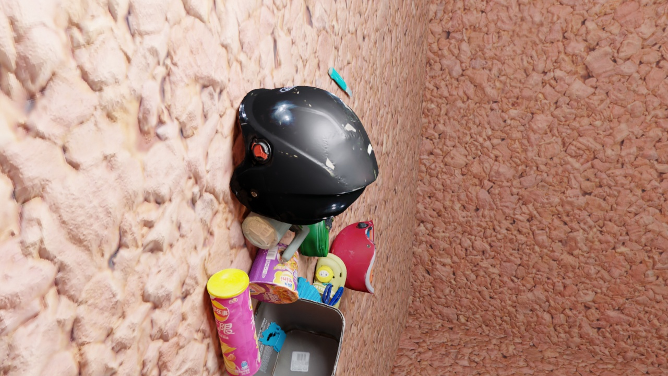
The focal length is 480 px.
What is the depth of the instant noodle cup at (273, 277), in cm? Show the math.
Endpoints: (279, 243), (278, 304)
Real span ≈ 12.3 cm
Span in pixels = √((279 - 278)² + (304 - 243)²) = 61 px
Distance from the camera = focal length · real span / span in pixels = 480 · 12.3 / 61 = 96.8 cm
